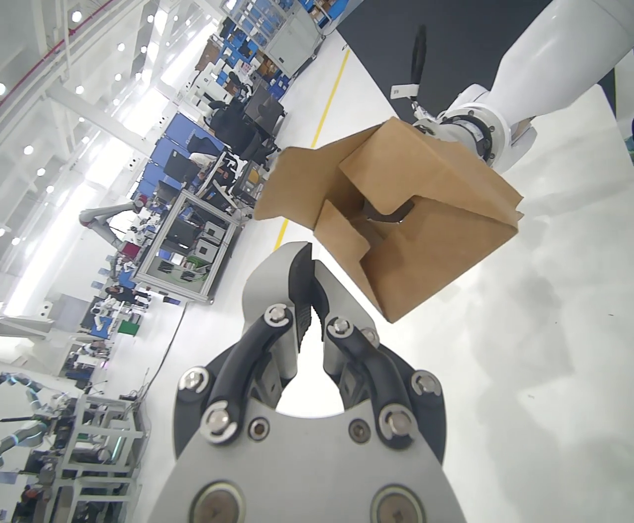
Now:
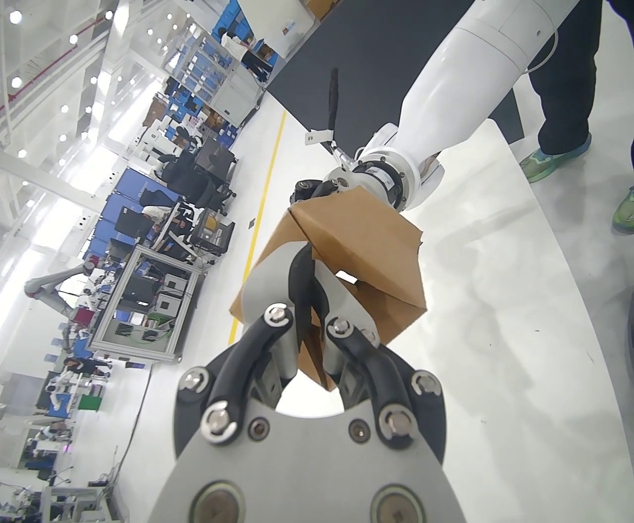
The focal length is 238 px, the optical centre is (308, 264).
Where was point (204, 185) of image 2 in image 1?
[250, 137]
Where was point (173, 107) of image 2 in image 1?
[227, 51]
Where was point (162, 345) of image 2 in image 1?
[197, 286]
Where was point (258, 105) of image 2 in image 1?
[315, 54]
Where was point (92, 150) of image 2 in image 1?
[145, 92]
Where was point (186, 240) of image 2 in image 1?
[228, 191]
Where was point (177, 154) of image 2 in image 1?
[227, 102]
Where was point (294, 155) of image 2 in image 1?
[347, 114]
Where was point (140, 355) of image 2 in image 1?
[177, 292]
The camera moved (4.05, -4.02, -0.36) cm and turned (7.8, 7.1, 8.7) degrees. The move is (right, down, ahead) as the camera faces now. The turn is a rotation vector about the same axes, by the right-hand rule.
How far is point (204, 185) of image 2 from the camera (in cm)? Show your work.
Match in image 1: (250, 137)
Lens distortion: small
With the camera's turn undone = (250, 137) rotated by (-7.8, -7.1, -8.7) degrees = (206, 184)
Shift in x = 206 − 204 = 2 px, too small to triangulate
Depth by eye ≈ 382.1 cm
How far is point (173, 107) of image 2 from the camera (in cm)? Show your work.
Match in image 1: (227, 51)
Lens distortion: too large to triangulate
Depth by eye ≈ 535.4 cm
